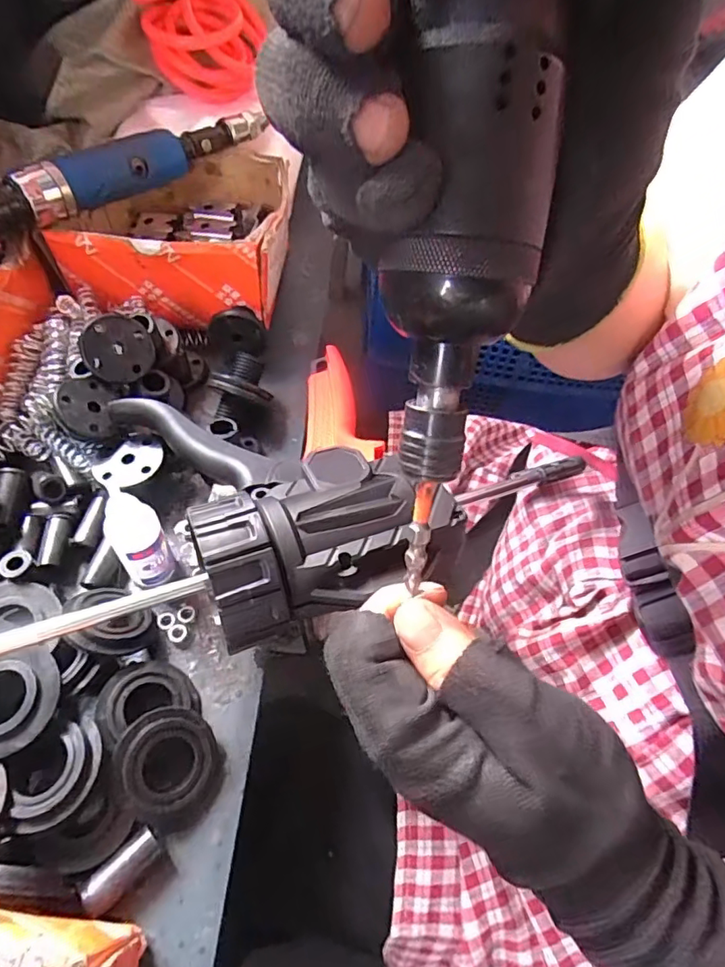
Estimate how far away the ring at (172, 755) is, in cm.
24.4
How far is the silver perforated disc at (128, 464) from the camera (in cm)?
32.4
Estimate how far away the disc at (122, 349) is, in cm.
33.9
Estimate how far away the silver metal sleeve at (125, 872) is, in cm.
22.7
